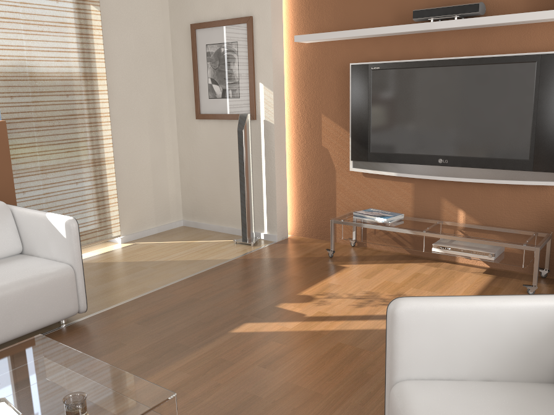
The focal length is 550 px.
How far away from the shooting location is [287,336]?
3.10 m

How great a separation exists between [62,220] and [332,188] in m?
2.41

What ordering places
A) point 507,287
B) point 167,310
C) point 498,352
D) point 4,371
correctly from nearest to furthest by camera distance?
1. point 498,352
2. point 4,371
3. point 167,310
4. point 507,287

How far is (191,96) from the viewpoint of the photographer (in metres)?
5.33

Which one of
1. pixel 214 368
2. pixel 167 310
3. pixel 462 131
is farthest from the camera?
pixel 462 131

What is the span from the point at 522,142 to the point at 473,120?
368 millimetres

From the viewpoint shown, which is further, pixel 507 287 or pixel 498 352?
pixel 507 287

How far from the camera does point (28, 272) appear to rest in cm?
313

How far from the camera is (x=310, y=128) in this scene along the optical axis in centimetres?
490

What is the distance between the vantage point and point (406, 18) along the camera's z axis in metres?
4.20

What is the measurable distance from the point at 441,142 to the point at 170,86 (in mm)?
2723

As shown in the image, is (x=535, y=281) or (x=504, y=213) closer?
(x=535, y=281)

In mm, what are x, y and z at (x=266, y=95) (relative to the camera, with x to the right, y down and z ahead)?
(-90, -982, 4802)

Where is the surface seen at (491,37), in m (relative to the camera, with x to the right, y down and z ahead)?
(1.50, -1.19, 3.87)

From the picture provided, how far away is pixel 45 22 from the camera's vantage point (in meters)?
4.28

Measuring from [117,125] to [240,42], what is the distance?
4.38 ft

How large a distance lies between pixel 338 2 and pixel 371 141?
3.86 ft

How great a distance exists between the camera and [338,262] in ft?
14.4

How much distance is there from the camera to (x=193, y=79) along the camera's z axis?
525 centimetres

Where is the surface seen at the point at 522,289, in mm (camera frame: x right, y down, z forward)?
(1654, 553, 3716)

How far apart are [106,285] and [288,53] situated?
2.53 m

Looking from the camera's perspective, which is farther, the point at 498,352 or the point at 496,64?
the point at 496,64

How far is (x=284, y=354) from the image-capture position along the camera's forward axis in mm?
2894
